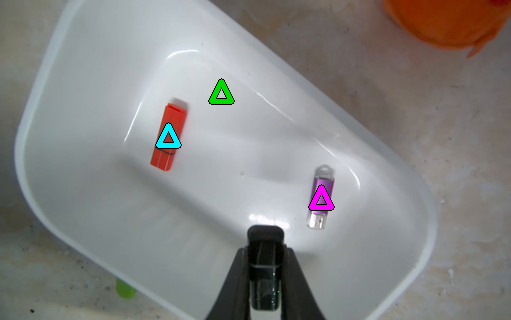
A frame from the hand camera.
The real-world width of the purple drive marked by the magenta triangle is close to 2 cm.
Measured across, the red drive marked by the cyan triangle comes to 2 cm.
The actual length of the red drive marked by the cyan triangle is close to 5 cm.
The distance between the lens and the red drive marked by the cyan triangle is 16 cm.
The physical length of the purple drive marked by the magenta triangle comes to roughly 6 cm.
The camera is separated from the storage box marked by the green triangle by 15 cm.
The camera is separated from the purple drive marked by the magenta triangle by 16 cm.
